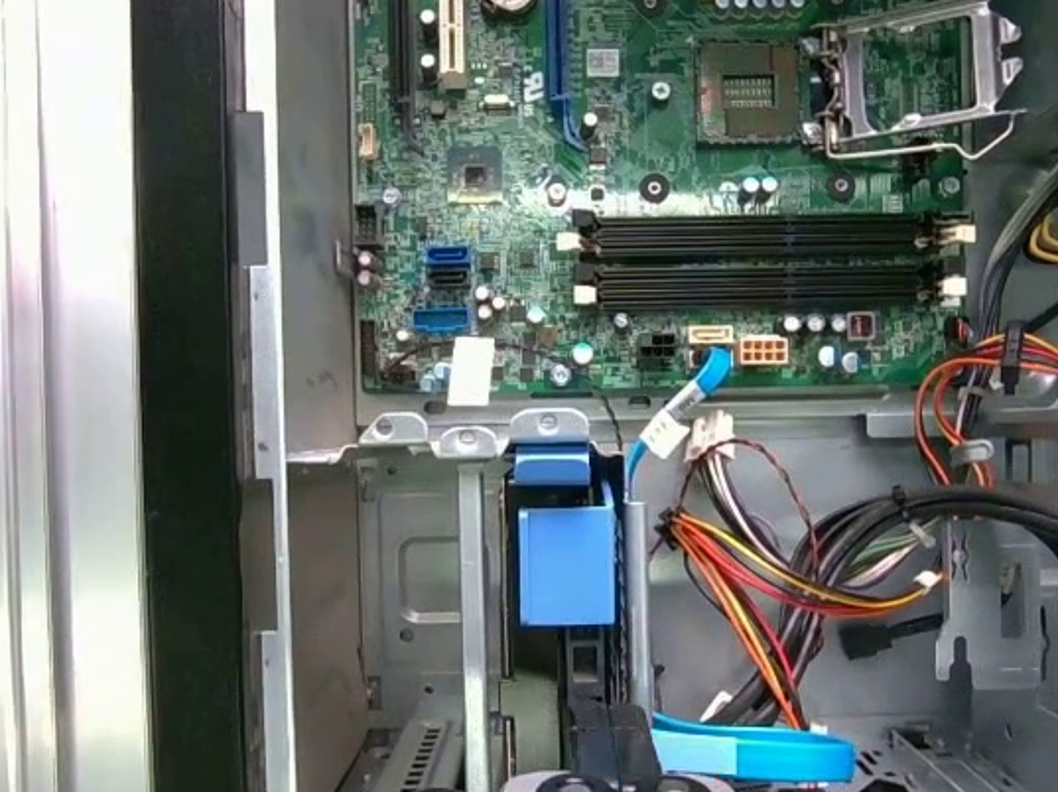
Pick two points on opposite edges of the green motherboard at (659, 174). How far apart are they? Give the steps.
Actual size ≈ 24.5 cm
Opposite edges: (355, 174), (962, 174)
Apparent size = 962 - 355 = 607 px
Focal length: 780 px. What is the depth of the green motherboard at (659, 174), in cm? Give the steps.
Distance = focal length × actual size / apparent size = 780 × 24.5 / 607 = 31.5 cm
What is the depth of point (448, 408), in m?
0.32
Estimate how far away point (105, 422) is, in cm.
33.2
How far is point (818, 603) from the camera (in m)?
0.25
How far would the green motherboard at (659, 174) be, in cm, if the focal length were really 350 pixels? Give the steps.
Distance = focal length × actual size / apparent size = 350 × 24.5 / 607 = 14.1 cm
